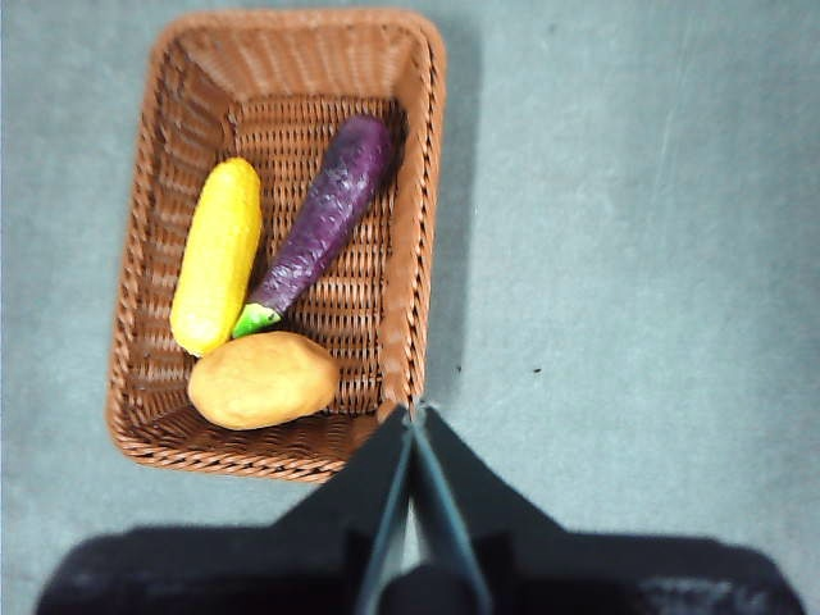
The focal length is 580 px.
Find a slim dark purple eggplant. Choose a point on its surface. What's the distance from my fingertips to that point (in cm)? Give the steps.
Where the fingertips would meet: pixel (419, 417), depth ≈ 13.4 cm
Slim dark purple eggplant: pixel (356, 156), depth ≈ 36.8 cm
Ahead = object depth − fingertip depth = 36.8 − 13.4 = 23.4 cm
Right of the fingertips ≈ -4.0 cm
Down from the fingertips ≈ -12.1 cm
Straight-line distance = √(ahead² + right² + down²) = √(23.4² + (-4.0)² + (-12.1)²) = 26.6 cm
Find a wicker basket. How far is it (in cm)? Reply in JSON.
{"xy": [258, 86], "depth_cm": 40.9}
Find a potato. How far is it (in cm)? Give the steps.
Position in the image: (263, 378)
Opposite edges: (190, 398), (334, 362)
Apparent span = √((334 − 190)² + (398 − 362)²) = 148 px
Actual span ≈ 8.7 cm
Distance from the camera = focal length × actual span ÷ apparent span = 580 × 8.7 ÷ 148 = 34.1 cm
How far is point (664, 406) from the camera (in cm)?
38.4
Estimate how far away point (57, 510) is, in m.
0.414
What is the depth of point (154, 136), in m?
0.369
